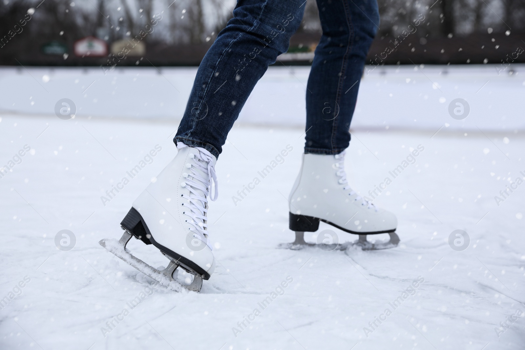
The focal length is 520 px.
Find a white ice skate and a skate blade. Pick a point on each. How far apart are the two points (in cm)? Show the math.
White ice skate: pixel (174, 219), depth: about 99.8 cm
Skate blade: pixel (342, 246), depth: about 131.3 cm
Difference in the image plane: about 38.4 cm
Depth difference = 131.3 - 99.8 = 31.5 cm
Total distance = sqrt(difference in the image plane^2 + depth difference^2) = sqrt(38.4^2 + 31.5^2) = 49.7 cm
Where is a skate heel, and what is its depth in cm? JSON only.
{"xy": [135, 225], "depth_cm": 101.2}
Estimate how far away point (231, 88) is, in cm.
101.1
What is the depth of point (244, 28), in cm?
101.8
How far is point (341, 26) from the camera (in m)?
1.286
